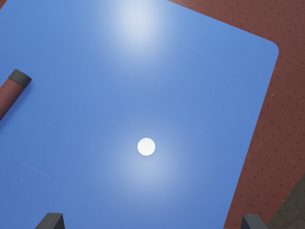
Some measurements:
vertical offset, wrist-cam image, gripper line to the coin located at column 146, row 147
0.1 cm up
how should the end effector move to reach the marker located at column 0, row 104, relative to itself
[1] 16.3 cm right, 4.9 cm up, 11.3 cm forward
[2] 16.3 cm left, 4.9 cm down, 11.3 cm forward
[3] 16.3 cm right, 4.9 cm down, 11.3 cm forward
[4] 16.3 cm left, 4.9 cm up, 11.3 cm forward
4
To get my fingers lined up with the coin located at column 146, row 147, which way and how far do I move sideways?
0.8 cm left
